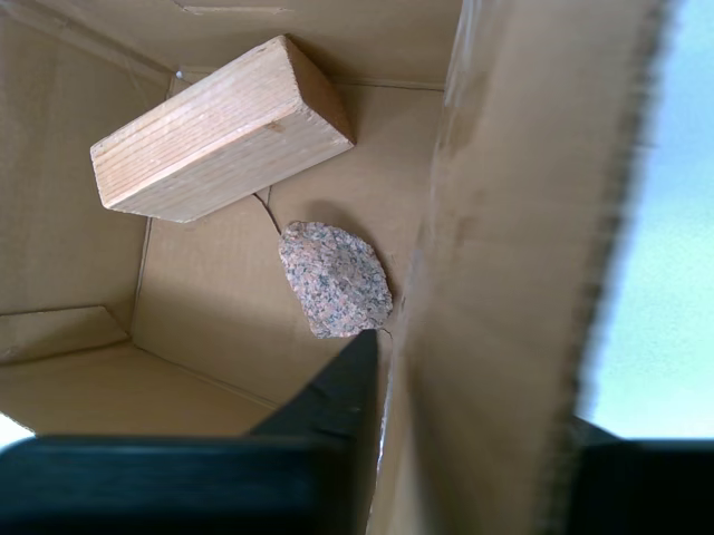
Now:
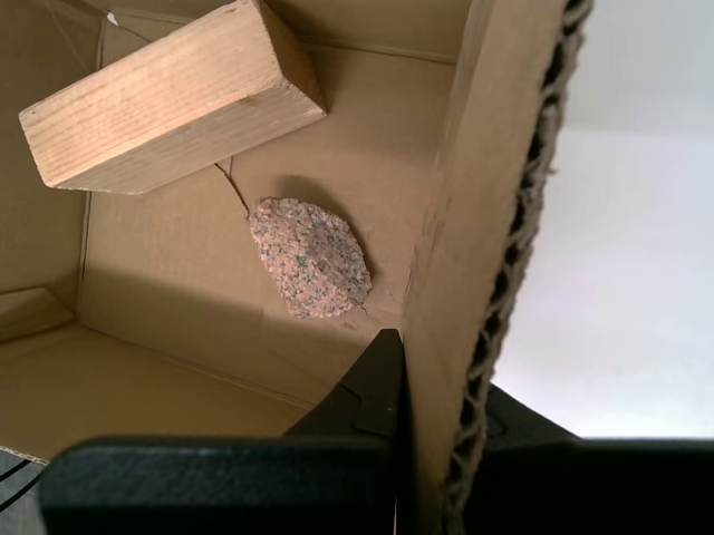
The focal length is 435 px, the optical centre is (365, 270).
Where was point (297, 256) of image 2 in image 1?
[320, 276]
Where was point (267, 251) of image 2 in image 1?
[292, 270]
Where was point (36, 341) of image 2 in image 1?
[90, 355]
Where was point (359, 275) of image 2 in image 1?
[381, 296]
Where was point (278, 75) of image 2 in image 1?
[298, 101]
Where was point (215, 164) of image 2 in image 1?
[254, 194]
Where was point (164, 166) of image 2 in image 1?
[207, 193]
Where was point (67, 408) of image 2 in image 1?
[101, 412]
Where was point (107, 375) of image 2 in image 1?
[144, 388]
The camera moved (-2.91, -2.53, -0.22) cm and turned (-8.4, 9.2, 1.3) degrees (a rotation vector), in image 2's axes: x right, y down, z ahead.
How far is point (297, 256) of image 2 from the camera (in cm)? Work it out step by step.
In image 1: (320, 276)
Lens distortion: small
Without the rotation = (320, 276) rotated by (8.4, -9.2, -1.3) degrees = (246, 213)
Parallax in x = 246 - 297 = -51 px
Pixels from centre = 246 - 365 = -119 px
Depth = (focal length * move right - pixels from centre * move ahead) / parallax = (435 * (-2.91) - (-119) * (-0.22)) / (-51) = (-1265.85 - 26.18) / (-51) = -1292.03 / (-51) = 25.3 cm
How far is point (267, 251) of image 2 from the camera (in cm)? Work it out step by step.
In image 1: (292, 270)
Lens distortion: small
Without the rotation = (292, 270) rotated by (8.4, -9.2, -1.3) degrees = (215, 207)
Parallax in x = 215 - 267 = -52 px
Pixels from centre = 215 - 365 = -150 px
Depth = (focal length * move right - pixels from centre * move ahead) / parallax = (435 * (-2.91) - (-150) * (-0.22)) / (-52) = (-1265.85 - 33) / (-52) = -1298.85 / (-52) = 25.0 cm
